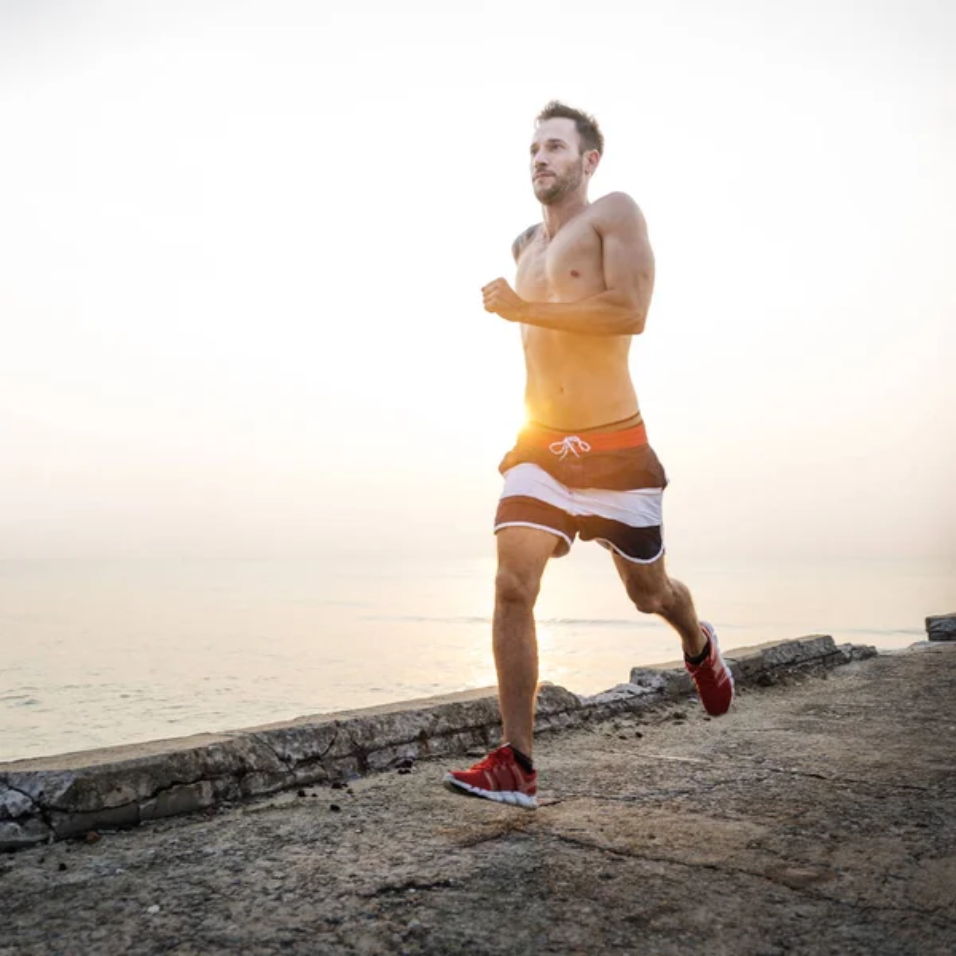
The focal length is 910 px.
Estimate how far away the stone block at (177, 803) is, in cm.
275.6
